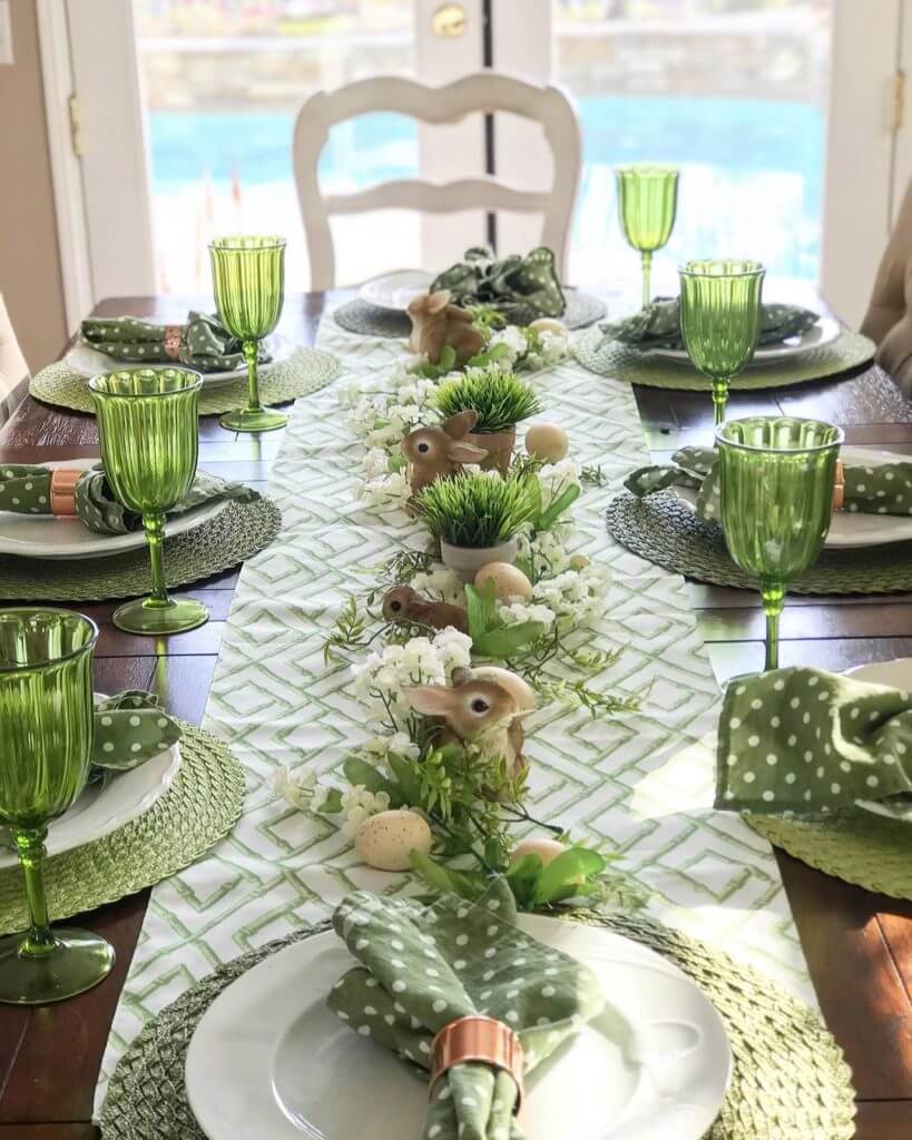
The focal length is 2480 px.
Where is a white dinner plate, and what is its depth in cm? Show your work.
Pixel: (209, 379)
Opposite edges: (64, 363), (287, 359)
Size in the image = √((287 - 64)² + (363 - 359)²) = 223 px
Physical size ≈ 24.9 cm
Depth = focal length × physical size / size in the image = 2480 × 24.9 / 223 = 276.9 cm
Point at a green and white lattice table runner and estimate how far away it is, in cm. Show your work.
Pixel: (566, 746)
Opposite edges: (206, 717), (714, 717)
Size in the image = 714 - 206 = 508 px
Physical size ≈ 39.5 cm
Depth = focal length × physical size / size in the image = 2480 × 39.5 / 508 = 192.8 cm
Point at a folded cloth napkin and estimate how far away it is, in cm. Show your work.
Pixel: (669, 324)
Opposite edges: (598, 326), (815, 320)
Size in the image = √((815 - 598)² + (326 - 320)²) = 217 px
Physical size ≈ 24.0 cm
Depth = focal length × physical size / size in the image = 2480 × 24.0 / 217 = 274.3 cm
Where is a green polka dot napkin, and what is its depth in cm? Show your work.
Pixel: (152, 340)
Opposite edges: (81, 333), (268, 353)
Size in the image = √((268 - 81)² + (353 - 333)²) = 188 px
Physical size ≈ 20.9 cm
Depth = focal length × physical size / size in the image = 2480 × 20.9 / 188 = 275.7 cm
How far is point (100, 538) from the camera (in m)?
2.231
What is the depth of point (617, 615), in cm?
210.5
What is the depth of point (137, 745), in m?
1.829
